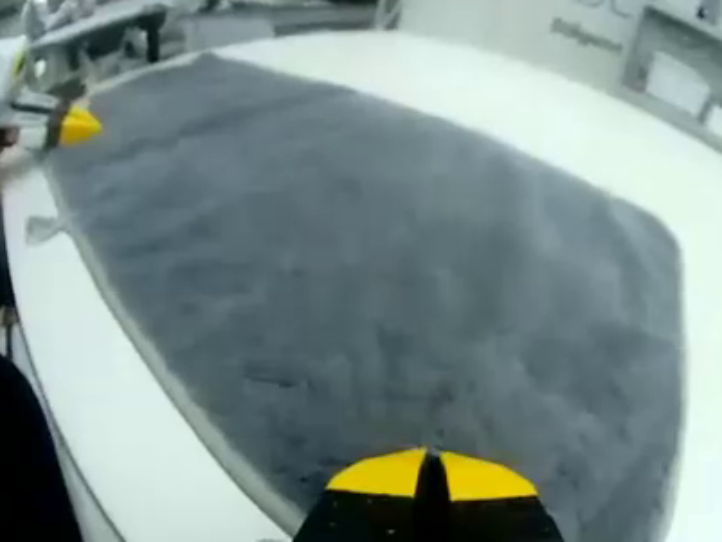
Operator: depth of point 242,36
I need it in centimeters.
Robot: roughly 203 cm
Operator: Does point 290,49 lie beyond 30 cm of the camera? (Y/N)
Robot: Y
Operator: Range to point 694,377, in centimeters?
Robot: roughly 14 cm
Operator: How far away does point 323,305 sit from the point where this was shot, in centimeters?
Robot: roughly 16 cm
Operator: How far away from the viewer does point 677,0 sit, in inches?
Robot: roughly 43 in
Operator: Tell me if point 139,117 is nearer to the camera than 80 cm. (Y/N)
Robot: Y
